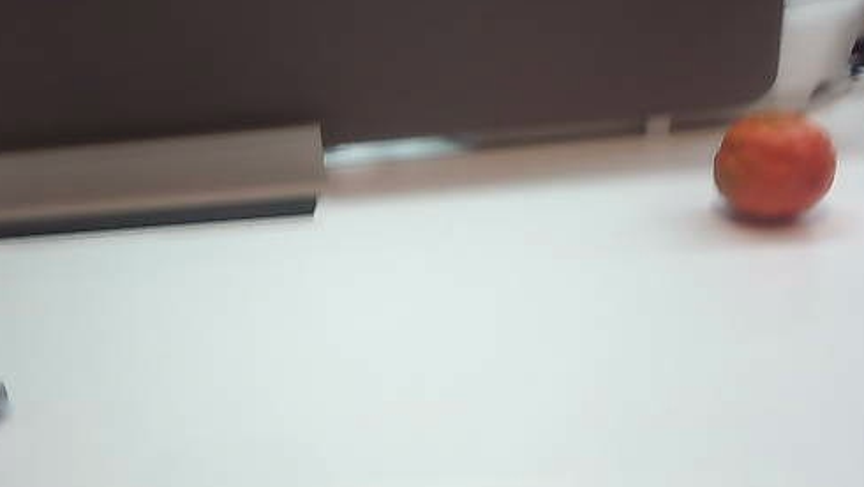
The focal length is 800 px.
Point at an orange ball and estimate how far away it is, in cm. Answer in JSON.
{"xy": [774, 159], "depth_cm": 54.1}
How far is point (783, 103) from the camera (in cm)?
77.6
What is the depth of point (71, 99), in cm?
78.9
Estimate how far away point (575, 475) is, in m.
0.368
